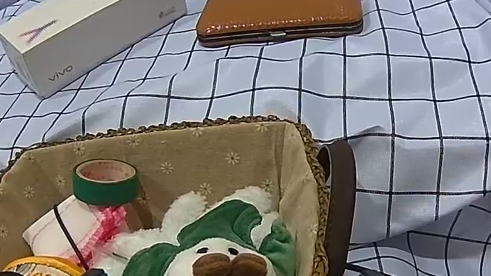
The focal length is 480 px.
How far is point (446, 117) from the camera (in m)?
0.320
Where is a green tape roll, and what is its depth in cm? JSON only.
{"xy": [98, 176], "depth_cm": 34.5}
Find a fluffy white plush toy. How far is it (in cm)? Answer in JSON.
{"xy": [215, 271], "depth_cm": 19.6}
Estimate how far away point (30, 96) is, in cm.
43.0
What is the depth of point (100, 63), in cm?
44.6
